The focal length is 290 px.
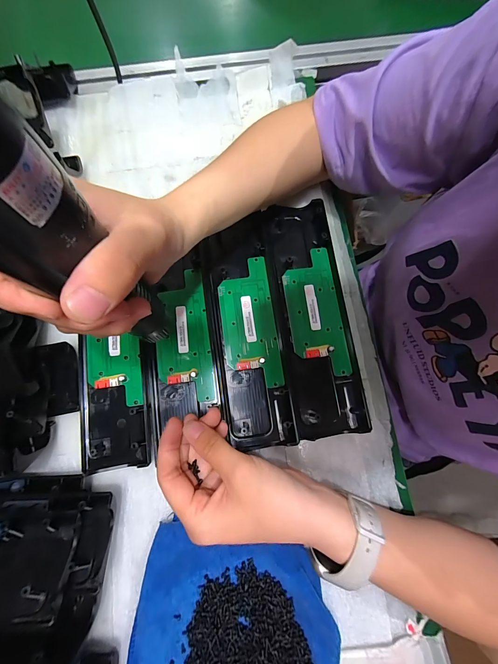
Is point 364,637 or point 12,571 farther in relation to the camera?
point 364,637

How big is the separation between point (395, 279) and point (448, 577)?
242 millimetres

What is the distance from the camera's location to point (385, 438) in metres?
0.29

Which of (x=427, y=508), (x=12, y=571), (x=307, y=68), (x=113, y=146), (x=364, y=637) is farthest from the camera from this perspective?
(x=427, y=508)

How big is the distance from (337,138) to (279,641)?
0.44 m

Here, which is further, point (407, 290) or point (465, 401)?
point (407, 290)

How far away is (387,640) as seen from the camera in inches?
9.74

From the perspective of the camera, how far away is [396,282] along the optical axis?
0.926 ft

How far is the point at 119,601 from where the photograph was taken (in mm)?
253

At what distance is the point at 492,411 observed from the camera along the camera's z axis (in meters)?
0.22

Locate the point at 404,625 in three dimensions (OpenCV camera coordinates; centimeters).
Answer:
(13.7, 25.8, 25.5)

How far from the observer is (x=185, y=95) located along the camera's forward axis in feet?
1.21

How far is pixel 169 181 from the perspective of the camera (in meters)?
0.35

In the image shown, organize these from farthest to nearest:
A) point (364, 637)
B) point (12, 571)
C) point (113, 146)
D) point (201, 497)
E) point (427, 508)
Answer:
point (427, 508) > point (113, 146) > point (364, 637) > point (12, 571) > point (201, 497)

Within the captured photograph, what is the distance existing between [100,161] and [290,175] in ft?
0.79

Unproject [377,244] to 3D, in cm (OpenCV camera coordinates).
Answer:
(48.4, -32.8, 109.0)

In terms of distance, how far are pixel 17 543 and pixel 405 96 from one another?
463 mm

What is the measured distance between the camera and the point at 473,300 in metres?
0.22

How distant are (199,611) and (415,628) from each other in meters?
0.19

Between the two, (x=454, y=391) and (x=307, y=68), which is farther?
(x=307, y=68)

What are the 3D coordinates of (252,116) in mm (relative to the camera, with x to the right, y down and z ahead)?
(4, -269, 362)

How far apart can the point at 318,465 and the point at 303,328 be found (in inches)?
5.27

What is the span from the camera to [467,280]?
21.4 centimetres
